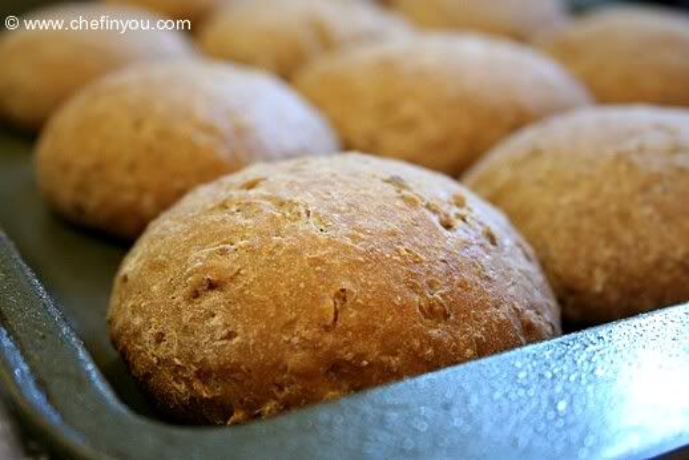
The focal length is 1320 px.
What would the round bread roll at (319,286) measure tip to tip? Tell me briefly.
close to 80 millimeters
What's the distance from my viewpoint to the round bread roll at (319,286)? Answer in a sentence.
It's 242 millimeters away.
